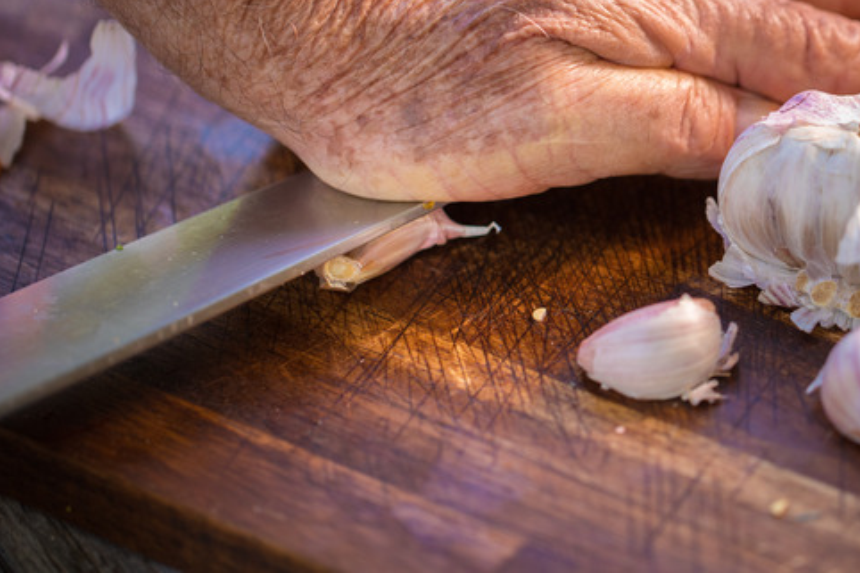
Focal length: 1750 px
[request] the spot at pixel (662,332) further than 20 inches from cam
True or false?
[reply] false
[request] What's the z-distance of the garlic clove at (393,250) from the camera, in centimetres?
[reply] 32.2
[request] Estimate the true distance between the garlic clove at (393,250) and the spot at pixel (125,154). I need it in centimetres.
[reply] 7.3
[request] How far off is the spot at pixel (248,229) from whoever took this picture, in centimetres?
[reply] 31.9
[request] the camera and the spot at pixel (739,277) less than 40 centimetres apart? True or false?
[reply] true
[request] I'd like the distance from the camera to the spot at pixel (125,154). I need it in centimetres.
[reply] 35.8
